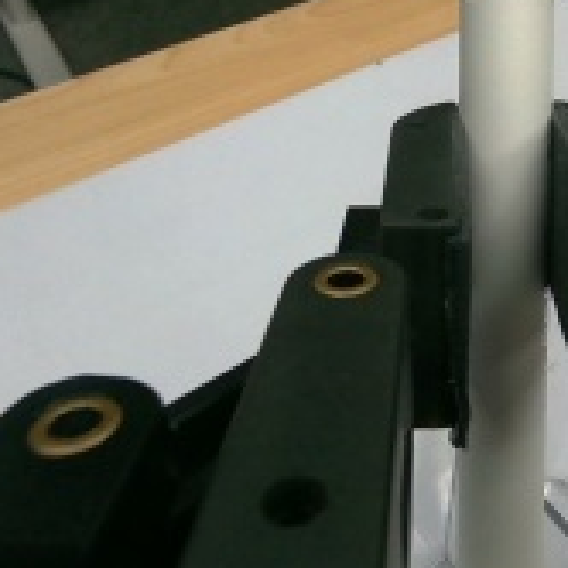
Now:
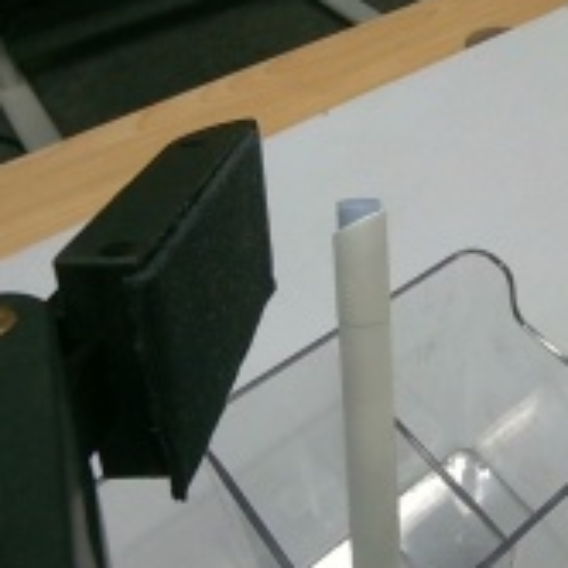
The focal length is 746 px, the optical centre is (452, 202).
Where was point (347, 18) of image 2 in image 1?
out of view
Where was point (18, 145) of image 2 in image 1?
[28, 81]
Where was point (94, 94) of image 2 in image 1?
[108, 33]
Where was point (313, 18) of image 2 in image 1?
out of view
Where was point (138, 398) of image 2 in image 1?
on the gripper
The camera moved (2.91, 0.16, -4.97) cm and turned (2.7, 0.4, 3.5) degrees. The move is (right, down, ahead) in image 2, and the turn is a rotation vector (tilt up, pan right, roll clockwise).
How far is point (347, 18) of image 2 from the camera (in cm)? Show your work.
Match in image 1: out of view, so can't triangulate
Depth ≈ 179.0 cm
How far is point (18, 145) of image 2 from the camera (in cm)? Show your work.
Match in image 1: (28, 81)
Lens distortion: small
With the camera's turn undone = (28, 81) rotated by (-2.7, -0.4, -3.5) degrees = (18, 143)
Disparity in y = 143 − 145 = -2 px, too small to triangulate
Depth ≈ 147.7 cm
